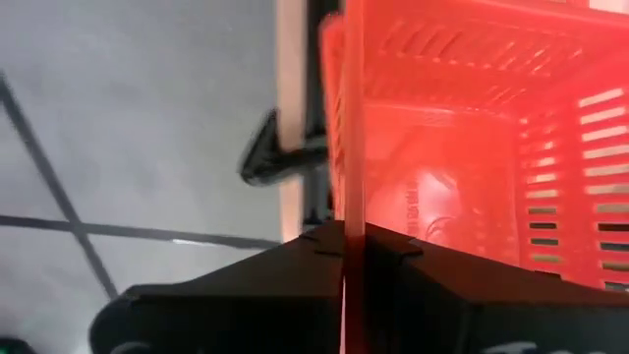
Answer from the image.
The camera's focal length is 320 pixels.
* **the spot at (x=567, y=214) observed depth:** 162 millimetres
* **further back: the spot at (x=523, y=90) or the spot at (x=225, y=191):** the spot at (x=225, y=191)
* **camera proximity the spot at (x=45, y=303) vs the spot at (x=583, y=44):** the spot at (x=583, y=44)
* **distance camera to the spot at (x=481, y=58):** 146 millimetres
